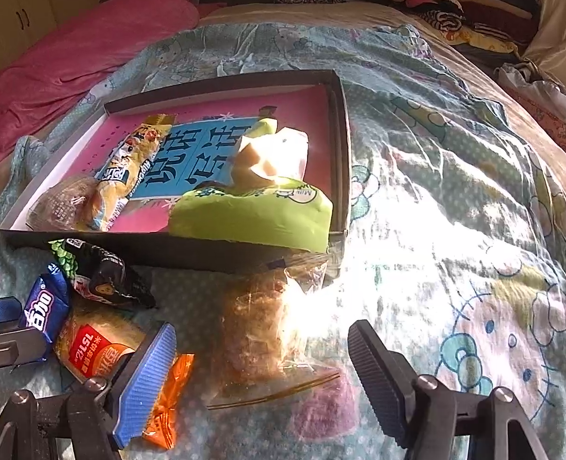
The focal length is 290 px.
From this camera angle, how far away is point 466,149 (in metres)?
0.204

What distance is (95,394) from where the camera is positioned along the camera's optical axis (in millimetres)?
60

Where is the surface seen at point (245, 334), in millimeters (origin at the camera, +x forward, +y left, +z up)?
(117, 16, -45)

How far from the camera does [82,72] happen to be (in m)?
0.523

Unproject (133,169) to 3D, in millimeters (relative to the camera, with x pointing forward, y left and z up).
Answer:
(196, 113, 48)

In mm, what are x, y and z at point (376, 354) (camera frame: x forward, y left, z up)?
(88, -32, -41)

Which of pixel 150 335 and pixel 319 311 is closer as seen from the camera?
pixel 150 335

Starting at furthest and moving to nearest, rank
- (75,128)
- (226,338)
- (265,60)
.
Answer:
(265,60), (75,128), (226,338)

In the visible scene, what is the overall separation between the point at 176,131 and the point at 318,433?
0.935 feet

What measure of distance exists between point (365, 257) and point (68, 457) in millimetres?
213

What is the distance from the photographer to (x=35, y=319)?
0.112 meters

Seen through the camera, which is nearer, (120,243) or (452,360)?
(452,360)

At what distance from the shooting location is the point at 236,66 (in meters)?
0.415

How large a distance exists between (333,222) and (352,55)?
1.339 ft

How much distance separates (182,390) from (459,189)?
0.227 metres

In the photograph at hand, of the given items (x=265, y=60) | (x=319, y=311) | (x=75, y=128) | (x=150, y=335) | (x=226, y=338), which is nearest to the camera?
(x=150, y=335)

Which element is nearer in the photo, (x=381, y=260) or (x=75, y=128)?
(x=381, y=260)

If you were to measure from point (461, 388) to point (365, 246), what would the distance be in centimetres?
9.9

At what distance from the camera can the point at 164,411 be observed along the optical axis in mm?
110

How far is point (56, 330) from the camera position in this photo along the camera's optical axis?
123mm

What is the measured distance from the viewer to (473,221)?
18.1 centimetres

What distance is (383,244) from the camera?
0.167 meters

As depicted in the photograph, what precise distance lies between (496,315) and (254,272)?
0.142 metres
